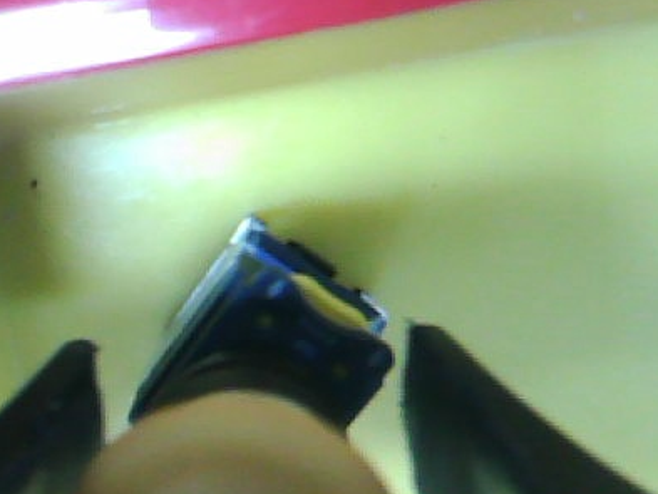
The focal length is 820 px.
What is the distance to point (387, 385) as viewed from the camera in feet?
0.572

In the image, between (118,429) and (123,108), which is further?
(118,429)

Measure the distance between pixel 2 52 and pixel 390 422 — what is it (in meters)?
0.107

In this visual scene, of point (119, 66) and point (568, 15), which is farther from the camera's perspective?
point (568, 15)

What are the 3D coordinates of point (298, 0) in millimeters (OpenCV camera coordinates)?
(-4, -37, 121)

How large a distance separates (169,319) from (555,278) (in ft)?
0.253

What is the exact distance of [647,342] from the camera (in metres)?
0.174

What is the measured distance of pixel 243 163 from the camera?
16.0 cm

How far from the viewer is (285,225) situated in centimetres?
16.4

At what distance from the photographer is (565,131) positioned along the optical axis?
161mm

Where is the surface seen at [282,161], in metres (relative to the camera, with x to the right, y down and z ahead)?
(-0.009, -0.017, 0.160)

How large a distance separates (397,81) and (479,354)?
5.8 cm

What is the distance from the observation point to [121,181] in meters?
0.159

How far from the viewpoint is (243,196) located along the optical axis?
16.2 cm

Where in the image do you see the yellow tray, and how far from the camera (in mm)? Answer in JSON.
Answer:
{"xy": [586, 211], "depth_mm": 166}

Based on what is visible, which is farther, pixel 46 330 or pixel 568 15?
pixel 46 330

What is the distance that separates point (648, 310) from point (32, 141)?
0.410 ft

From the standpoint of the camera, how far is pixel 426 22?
0.141 metres
